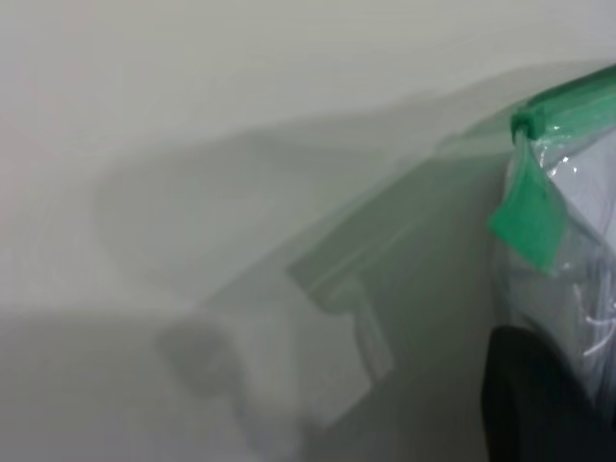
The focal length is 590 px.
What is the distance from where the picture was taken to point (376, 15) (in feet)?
0.59
